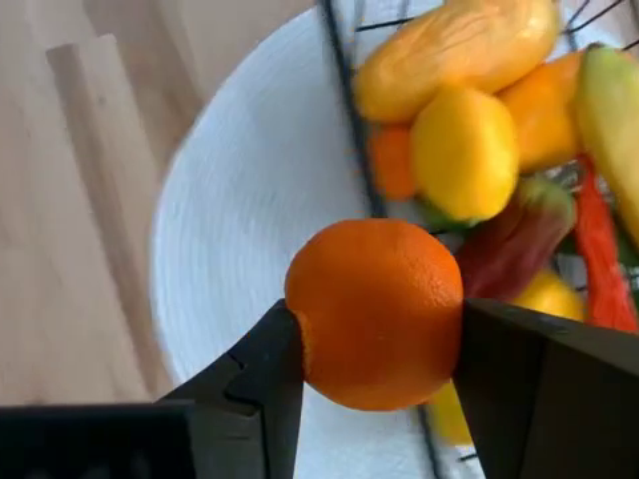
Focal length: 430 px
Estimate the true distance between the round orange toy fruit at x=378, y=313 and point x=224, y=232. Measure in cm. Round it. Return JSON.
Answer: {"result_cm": 19}
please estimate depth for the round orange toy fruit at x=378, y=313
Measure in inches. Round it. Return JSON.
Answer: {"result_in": 4}
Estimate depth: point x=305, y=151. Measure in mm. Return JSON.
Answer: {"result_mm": 277}
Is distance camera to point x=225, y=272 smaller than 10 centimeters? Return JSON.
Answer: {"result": false}
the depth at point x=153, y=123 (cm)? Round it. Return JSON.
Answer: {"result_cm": 27}
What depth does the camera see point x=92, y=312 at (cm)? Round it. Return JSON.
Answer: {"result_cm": 26}
